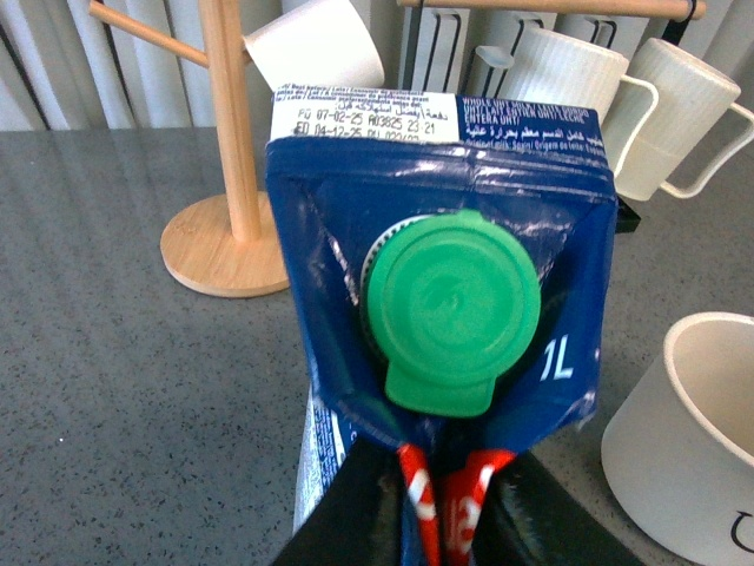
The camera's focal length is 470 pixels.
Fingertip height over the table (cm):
14.9
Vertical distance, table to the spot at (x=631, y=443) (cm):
3.8
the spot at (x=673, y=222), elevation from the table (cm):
0.0
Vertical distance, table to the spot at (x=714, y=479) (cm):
6.7
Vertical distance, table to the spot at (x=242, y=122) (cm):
10.7
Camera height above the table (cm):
23.1
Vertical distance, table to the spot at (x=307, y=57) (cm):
15.0
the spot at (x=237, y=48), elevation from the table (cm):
15.1
